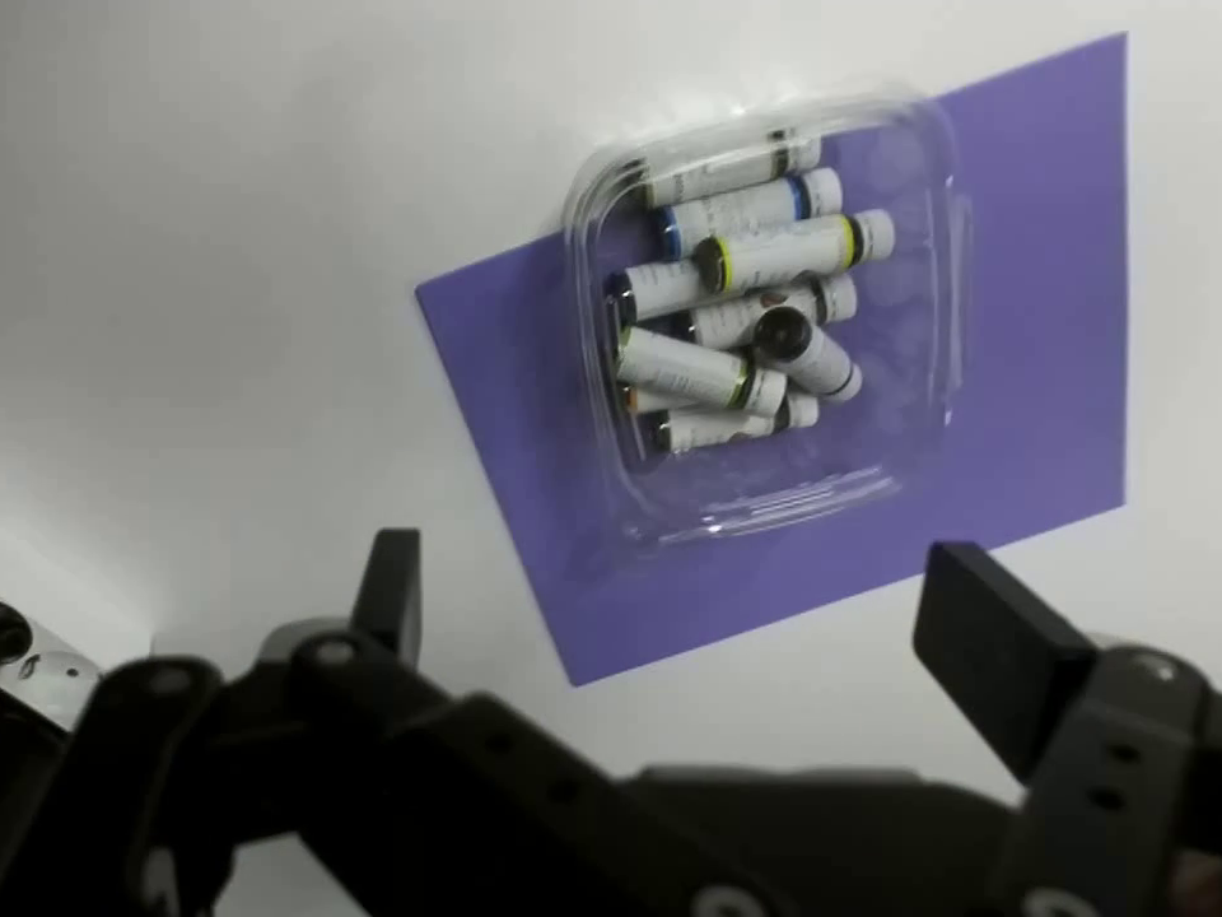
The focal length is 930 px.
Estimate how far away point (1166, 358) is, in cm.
48.7
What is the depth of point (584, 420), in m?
0.460
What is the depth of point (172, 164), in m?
0.381
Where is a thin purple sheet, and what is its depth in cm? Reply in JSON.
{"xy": [1049, 293], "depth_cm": 46.0}
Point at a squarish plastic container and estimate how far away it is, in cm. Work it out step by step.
Position in the image: (890, 368)
Endpoints: (581, 351), (965, 285)
Size in pixels = √((965 − 581)² + (351 − 285)²) = 390 px
Actual size ≈ 18.9 cm
Depth = focal length × actual size ÷ size in pixels = 930 × 18.9 ÷ 390 = 45.1 cm
